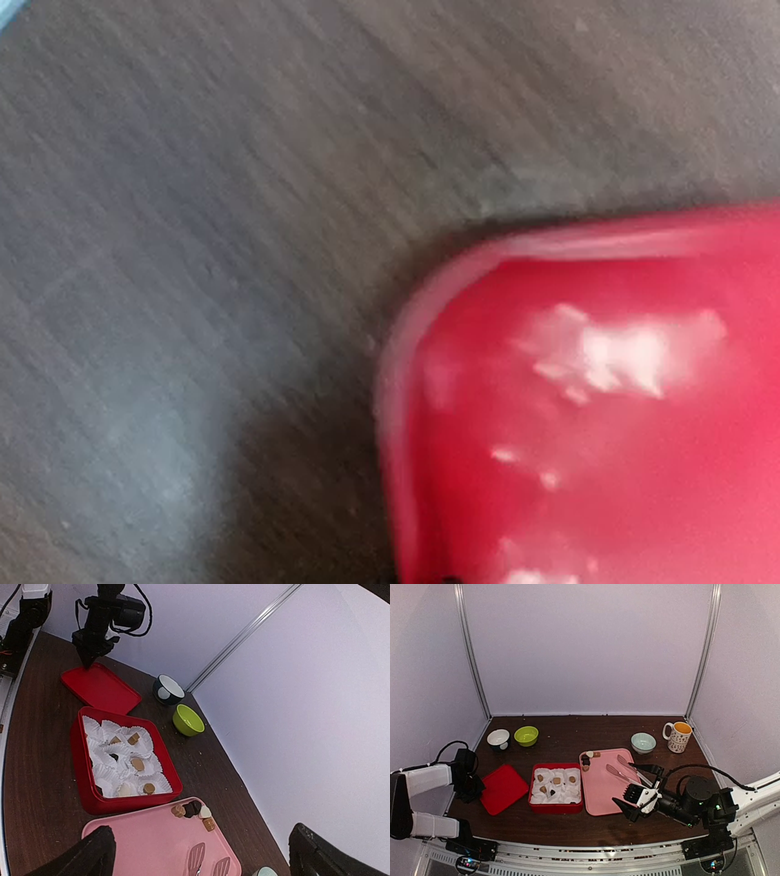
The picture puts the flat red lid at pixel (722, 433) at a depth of 9 cm.
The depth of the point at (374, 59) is 9 cm.
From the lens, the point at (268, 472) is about 9 cm away.
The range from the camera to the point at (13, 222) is 9 cm.
